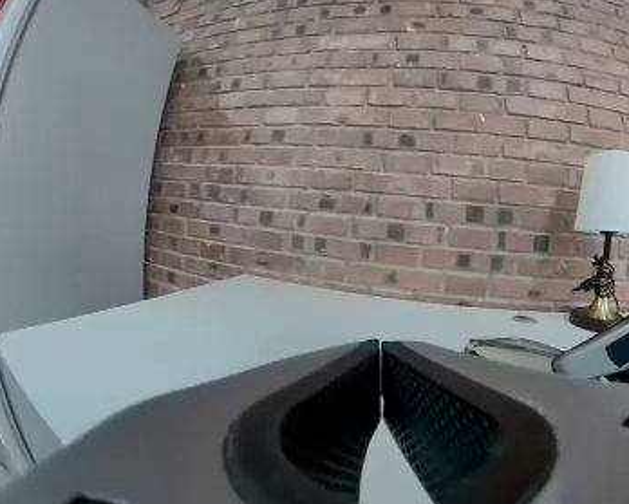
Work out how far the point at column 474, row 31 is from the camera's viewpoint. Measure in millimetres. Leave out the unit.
501

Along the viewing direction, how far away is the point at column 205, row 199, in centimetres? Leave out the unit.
83.2

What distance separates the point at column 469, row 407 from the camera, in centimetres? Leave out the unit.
6.1

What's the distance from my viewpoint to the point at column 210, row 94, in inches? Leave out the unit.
31.6

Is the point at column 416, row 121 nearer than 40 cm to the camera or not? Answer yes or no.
No

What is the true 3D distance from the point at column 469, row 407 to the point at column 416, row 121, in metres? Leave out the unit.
0.678

